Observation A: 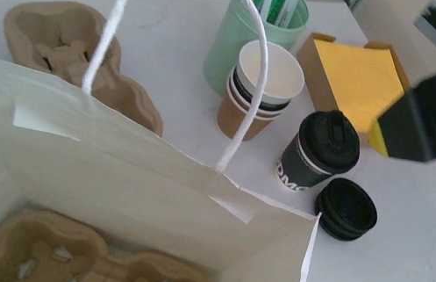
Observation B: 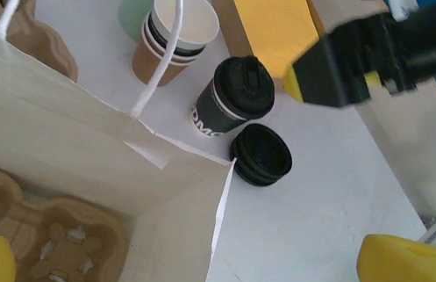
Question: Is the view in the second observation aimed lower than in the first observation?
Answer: Yes

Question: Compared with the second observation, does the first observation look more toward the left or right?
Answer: Left

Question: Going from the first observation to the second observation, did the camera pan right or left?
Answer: Right

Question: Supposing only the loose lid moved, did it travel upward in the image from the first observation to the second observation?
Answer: Yes

